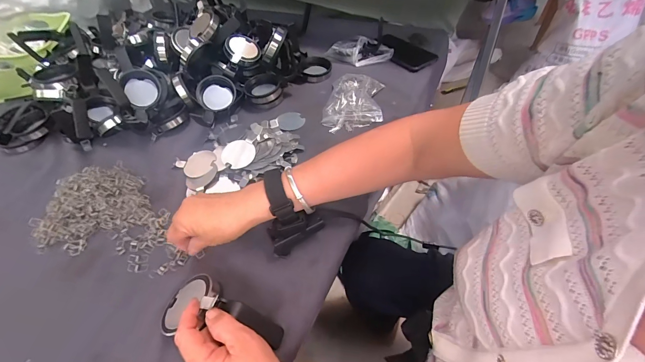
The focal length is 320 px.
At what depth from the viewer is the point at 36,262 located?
0.430 m

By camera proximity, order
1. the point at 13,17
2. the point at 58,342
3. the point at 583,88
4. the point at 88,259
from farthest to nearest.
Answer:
the point at 13,17
the point at 88,259
the point at 58,342
the point at 583,88

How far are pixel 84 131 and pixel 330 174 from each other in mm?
467

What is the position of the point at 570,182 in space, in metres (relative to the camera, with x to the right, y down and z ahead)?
(0.165, 0.001, 0.209)

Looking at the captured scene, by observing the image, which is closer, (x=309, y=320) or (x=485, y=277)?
(x=485, y=277)

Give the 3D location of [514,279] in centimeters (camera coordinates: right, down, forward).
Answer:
(13.9, 7.1, 22.8)

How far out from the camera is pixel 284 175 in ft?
1.251

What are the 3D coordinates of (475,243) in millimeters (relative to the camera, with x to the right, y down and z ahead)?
(146, 60, 302)

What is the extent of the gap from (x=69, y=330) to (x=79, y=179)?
205mm

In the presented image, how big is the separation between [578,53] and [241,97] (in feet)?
4.159

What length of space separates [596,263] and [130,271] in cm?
46.8

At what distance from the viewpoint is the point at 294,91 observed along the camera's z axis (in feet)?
2.156

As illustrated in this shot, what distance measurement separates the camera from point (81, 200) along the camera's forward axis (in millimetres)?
444

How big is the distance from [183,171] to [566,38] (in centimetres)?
138.5

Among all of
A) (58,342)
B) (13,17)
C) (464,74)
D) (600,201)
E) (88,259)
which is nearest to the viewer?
(600,201)

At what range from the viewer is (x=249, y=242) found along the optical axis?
0.427 meters

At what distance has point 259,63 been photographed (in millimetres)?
633

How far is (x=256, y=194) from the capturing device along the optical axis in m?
0.373

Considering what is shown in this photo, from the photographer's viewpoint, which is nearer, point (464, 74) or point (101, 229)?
point (101, 229)

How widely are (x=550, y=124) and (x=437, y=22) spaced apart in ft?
2.122

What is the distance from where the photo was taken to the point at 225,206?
368 millimetres

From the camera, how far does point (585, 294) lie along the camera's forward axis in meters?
0.174

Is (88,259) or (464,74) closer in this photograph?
(88,259)
